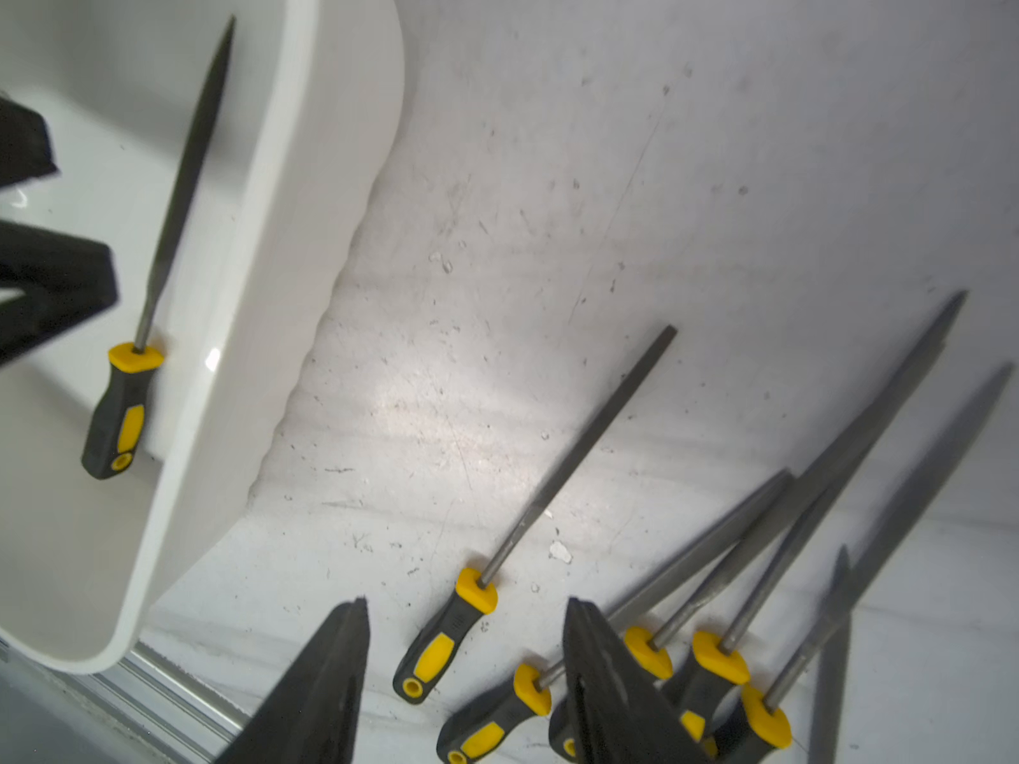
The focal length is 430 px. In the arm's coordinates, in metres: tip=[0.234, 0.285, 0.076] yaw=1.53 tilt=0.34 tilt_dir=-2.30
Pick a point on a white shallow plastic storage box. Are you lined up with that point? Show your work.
White shallow plastic storage box: at (49, 547)
Spot straight below the gripper: (518, 488)
Error right in the picture: about -0.183 m
Error up in the picture: about -0.031 m
Picture right, in the arm's axes = (cos(yaw), sin(yaw)) = (cos(1.53), sin(1.53)) = (0.041, 0.999)
Picture up, in the arm's axes = (-sin(yaw), cos(yaw)) = (-0.999, 0.041)
Move = error right * picture right + error up * picture up = -0.183 * (0.041, 0.999) + (-0.031) * (-0.999, 0.041) = (0.023, -0.184) m
New position = tip + move = (0.234, 0.285) + (0.023, -0.184) = (0.257, 0.101) m
Distance to move = sqrt(0.023^2 + (-0.184)^2) = 0.185 m
Lined up (within 0.02 m)? 0.185 >= 0.02, so no
